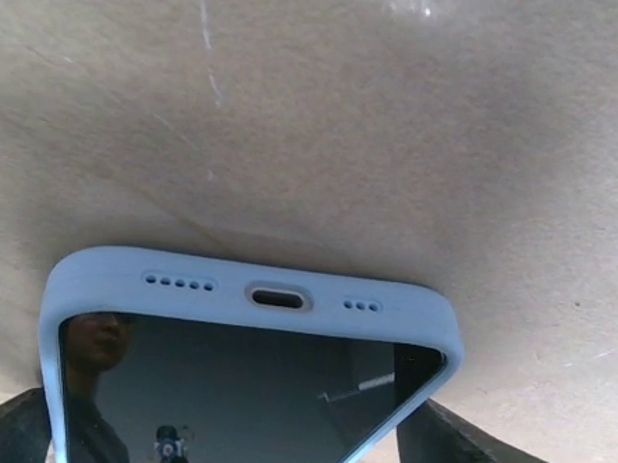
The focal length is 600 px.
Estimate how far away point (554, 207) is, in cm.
9.0
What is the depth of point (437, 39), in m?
0.068
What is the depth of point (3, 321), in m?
0.123
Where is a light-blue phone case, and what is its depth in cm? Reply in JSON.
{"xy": [110, 278], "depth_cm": 9.5}
